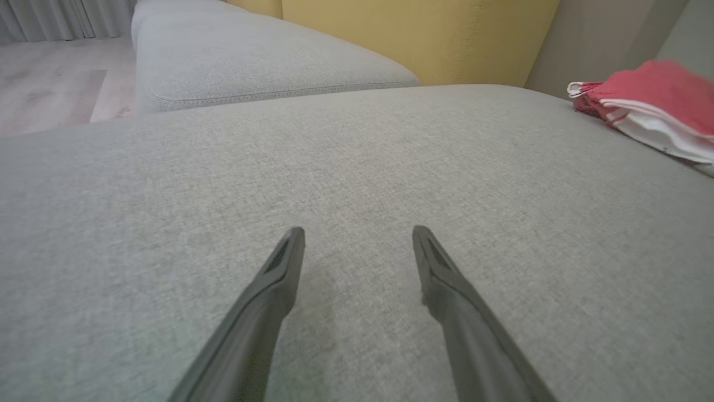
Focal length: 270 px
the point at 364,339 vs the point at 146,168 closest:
point at 364,339
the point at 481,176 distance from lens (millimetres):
229
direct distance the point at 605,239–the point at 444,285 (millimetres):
156
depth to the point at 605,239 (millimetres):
179
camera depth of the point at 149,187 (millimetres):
183
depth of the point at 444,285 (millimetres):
102
